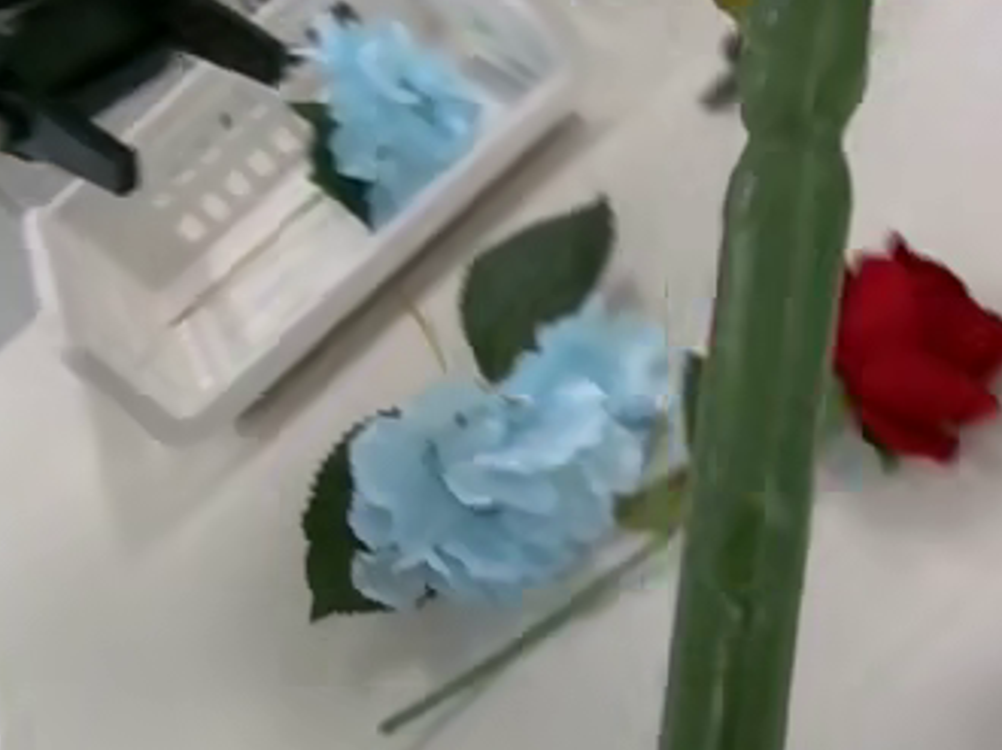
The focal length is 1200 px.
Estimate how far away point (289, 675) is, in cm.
60.0
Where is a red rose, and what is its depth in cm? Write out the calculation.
Pixel: (909, 350)
Edge pixels: (853, 416), (965, 288)
Apparent size = sqrt((965 - 853)^2 + (416 - 288)^2) = 170 px
Actual size: about 6.3 cm
Depth = focal length * actual size / apparent size = 1200 * 6.3 / 170 = 44.5 cm
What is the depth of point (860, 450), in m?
0.493
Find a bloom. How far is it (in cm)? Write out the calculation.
Pixel: (469, 493)
Edge pixels: (356, 553), (669, 392)
Apparent size = sqrt((669 - 356)^2 + (553 - 392)^2) = 352 px
Actual size: about 16.5 cm
Depth = focal length * actual size / apparent size = 1200 * 16.5 / 352 = 56.2 cm
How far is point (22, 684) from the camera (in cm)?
72.8
